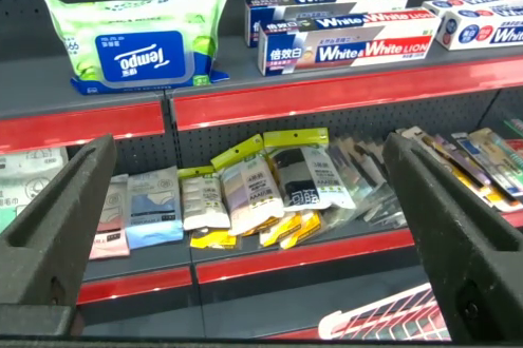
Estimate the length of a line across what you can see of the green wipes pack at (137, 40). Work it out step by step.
Actual span ≈ 17.0 cm
Endpoints: (64, 43), (216, 37)
Apparent span = √((216 − 64)² + (43 − 37)²) = 152 px
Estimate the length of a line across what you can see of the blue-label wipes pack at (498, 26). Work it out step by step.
Actual span ≈ 5.2 cm
Endpoints: (497, 7), (499, 45)
Apparent span = √((499 − 497)² + (45 − 7)²) = 38 px
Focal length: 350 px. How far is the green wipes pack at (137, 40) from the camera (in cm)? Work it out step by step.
Distance from the camera = focal length × actual span / apparent span = 350 × 17.0 / 152 = 39.1 cm
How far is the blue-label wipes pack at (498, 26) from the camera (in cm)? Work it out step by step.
Distance from the camera = focal length × actual span / apparent span = 350 × 5.2 / 38 = 47.9 cm
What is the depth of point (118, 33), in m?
0.382
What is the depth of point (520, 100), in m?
0.945
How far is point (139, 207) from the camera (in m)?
0.774
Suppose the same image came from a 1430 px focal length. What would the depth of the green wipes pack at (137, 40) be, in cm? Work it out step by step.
Distance from the camera = focal length × actual span / apparent span = 1430 × 17.0 / 152 = 159.9 cm
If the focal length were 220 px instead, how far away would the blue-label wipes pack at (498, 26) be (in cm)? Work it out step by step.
Distance from the camera = focal length × actual span / apparent span = 220 × 5.2 / 38 = 30.1 cm
